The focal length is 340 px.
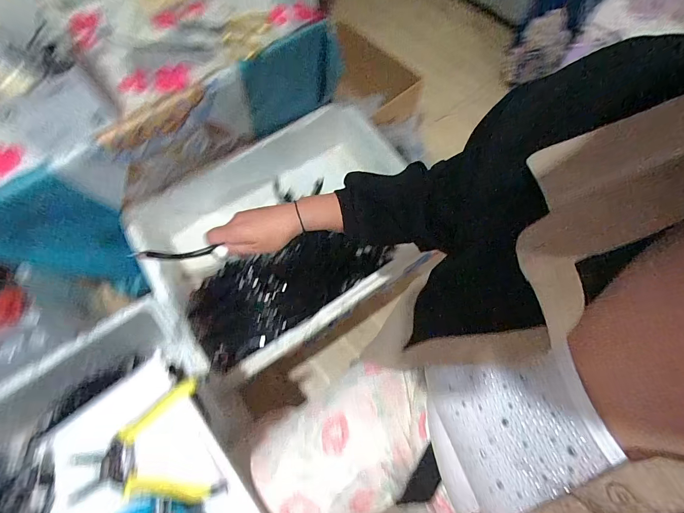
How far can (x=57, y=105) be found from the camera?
0.458 m

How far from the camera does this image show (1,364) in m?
0.691

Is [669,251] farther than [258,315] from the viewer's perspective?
No

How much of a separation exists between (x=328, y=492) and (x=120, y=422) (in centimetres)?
24.0

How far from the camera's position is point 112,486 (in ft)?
1.149

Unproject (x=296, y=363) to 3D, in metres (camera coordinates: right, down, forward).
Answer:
(-0.118, 0.276, 0.885)

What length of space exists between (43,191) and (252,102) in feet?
1.237

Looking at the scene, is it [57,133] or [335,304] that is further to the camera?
[335,304]

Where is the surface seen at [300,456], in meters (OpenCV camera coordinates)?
(-0.047, 0.227, 0.389)

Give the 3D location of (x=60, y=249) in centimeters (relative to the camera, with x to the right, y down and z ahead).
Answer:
(-51.3, -1.2, 62.5)

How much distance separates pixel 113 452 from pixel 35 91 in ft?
1.477

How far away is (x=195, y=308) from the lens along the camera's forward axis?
0.664 meters

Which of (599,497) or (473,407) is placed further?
(473,407)

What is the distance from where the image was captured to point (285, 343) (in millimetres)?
643

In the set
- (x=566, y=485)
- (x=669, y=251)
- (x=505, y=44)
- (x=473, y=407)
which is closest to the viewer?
(x=669, y=251)

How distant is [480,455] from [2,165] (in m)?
0.677

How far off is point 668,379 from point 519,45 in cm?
128.0

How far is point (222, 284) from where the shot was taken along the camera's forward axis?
689 mm

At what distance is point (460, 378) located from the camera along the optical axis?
0.886ft

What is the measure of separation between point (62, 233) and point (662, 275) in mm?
788

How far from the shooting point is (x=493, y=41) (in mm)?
1188

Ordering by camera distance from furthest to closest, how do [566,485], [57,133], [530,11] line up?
[530,11], [57,133], [566,485]

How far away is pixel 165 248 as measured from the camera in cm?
81.3
